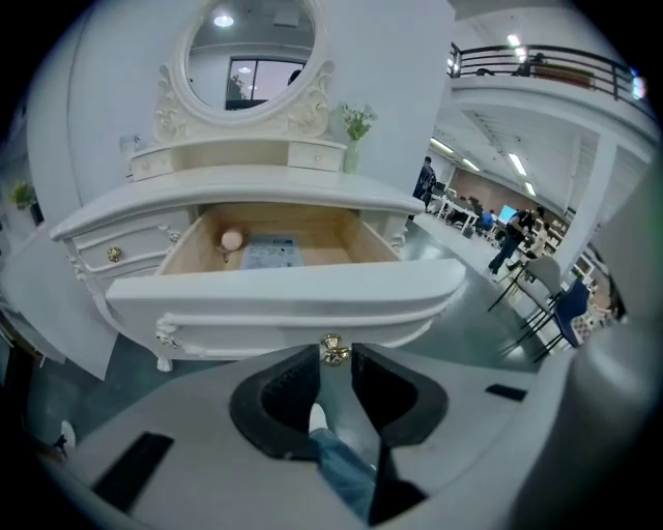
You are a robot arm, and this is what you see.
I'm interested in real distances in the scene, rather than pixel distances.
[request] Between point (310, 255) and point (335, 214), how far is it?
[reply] 13.7 cm
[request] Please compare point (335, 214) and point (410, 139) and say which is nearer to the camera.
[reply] point (335, 214)
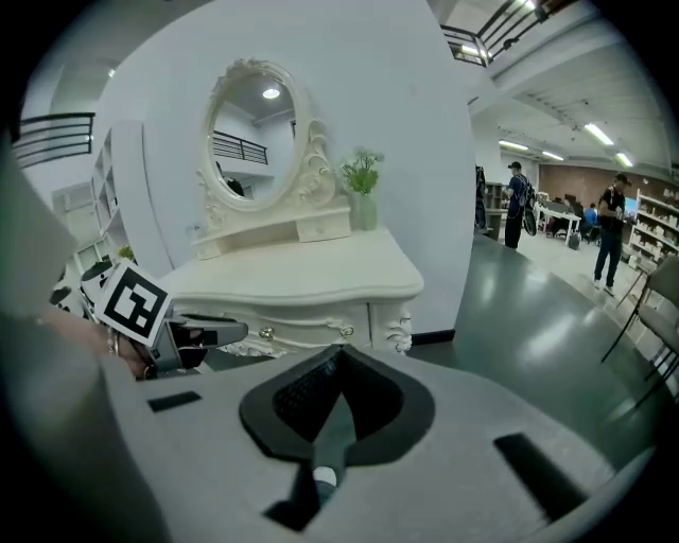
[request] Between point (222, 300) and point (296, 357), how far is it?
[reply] 29.4 cm
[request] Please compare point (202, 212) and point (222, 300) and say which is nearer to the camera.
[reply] point (222, 300)
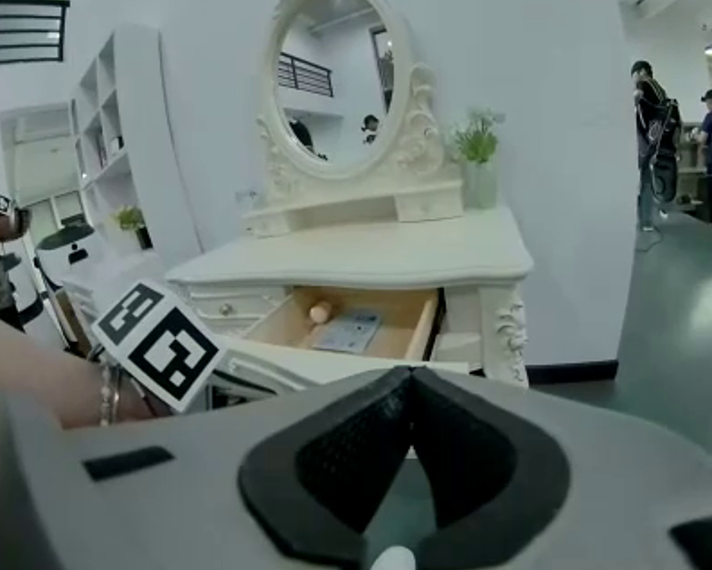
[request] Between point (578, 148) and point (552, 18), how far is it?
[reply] 38.0 cm
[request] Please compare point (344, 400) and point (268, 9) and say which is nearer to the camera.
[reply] point (344, 400)
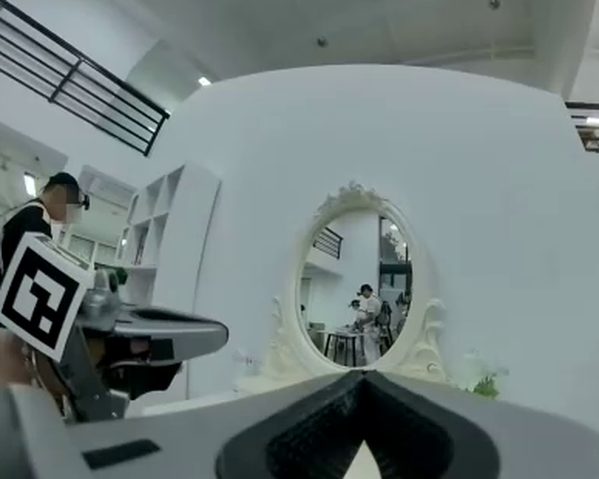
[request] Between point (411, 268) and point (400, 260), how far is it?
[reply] 5.1 cm
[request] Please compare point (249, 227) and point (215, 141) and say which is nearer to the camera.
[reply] point (249, 227)
